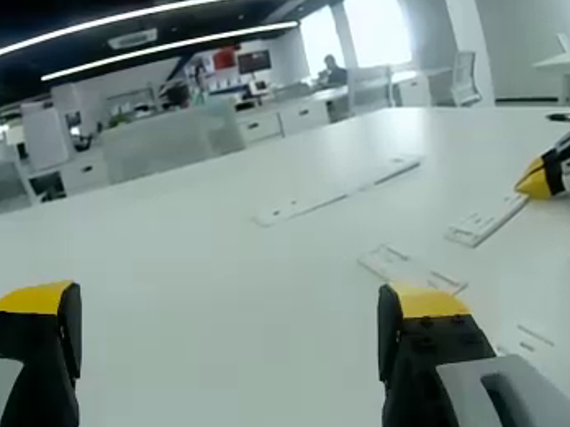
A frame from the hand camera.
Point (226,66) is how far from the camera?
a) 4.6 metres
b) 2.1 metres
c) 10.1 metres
a)
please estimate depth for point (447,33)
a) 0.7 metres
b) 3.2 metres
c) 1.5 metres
b)
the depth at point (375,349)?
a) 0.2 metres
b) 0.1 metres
a)
